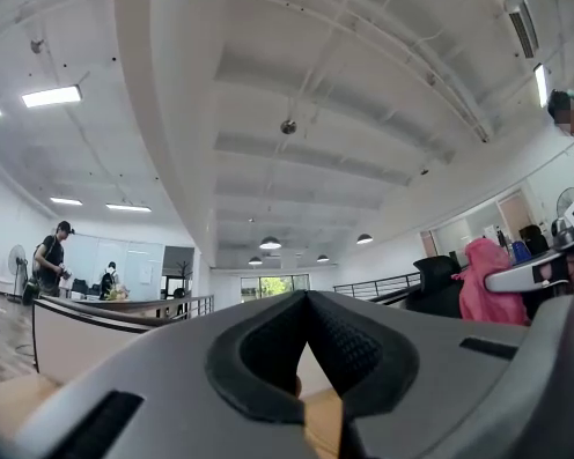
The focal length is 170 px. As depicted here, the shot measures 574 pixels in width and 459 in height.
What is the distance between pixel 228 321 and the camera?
7.2cm

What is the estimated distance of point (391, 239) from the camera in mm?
4984

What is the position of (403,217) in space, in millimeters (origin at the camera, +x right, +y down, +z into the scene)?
(3460, -276, 4559)

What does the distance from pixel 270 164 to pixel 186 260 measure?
314.2cm

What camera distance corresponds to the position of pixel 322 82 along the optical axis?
1.865m

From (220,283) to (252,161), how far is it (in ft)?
13.691

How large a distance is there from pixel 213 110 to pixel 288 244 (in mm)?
4855

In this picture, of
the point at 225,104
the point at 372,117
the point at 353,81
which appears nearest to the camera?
the point at 353,81

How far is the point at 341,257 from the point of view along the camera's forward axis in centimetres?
619.9

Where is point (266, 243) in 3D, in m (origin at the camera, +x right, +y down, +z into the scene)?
(-0.459, 0.318, 3.983)

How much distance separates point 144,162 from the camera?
2.886 m

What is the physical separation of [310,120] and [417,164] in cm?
313.4

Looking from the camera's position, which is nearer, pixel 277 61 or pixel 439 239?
pixel 277 61

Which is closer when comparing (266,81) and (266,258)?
(266,81)

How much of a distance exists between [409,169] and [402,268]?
2915 millimetres

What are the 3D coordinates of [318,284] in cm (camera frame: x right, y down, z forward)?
(111.2, 201.3, 614.3)

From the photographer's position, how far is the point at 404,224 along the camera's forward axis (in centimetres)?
451.6

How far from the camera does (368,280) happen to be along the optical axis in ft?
17.839

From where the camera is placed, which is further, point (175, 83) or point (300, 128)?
point (300, 128)

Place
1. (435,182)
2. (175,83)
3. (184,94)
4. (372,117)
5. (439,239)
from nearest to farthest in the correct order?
(175,83) < (184,94) < (372,117) < (435,182) < (439,239)

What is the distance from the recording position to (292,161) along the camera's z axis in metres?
3.288

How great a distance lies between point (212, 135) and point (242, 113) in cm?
68.9

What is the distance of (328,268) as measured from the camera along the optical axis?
6.247 metres
